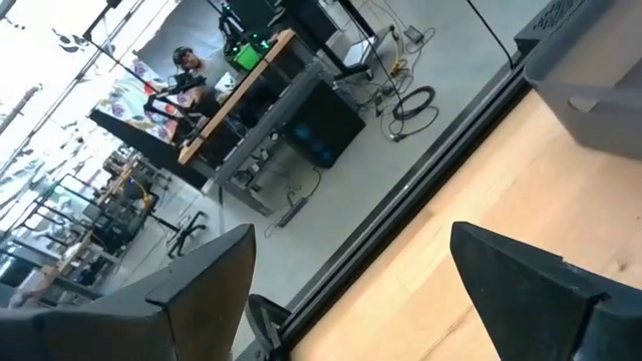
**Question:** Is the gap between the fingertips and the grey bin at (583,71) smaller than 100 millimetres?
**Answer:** no

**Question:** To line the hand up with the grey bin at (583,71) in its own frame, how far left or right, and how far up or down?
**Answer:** right by 203 millimetres / up by 52 millimetres

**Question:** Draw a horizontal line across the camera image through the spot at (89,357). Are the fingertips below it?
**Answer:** no

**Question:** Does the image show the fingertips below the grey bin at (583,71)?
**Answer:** yes

